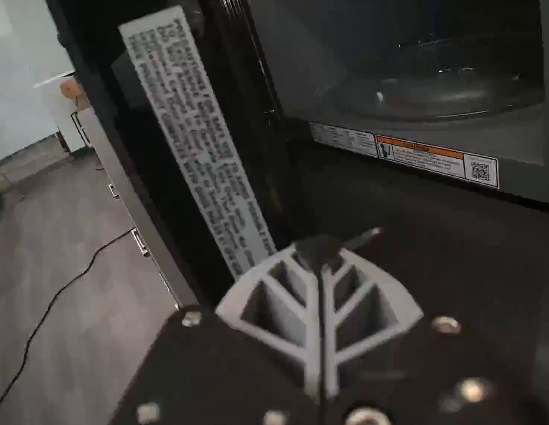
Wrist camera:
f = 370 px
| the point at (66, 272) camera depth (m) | 2.274 |
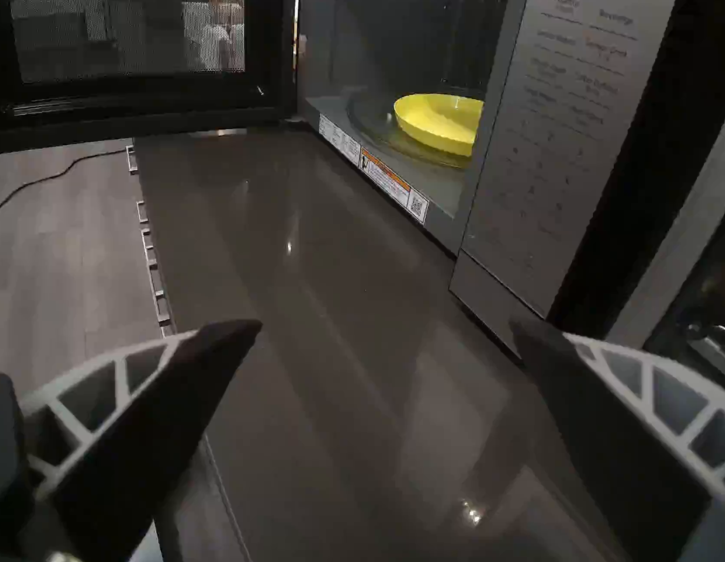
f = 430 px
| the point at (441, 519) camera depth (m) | 0.227 |
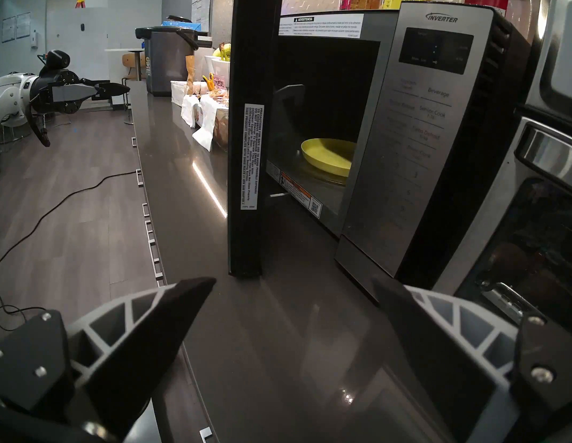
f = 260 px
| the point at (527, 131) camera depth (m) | 0.139 |
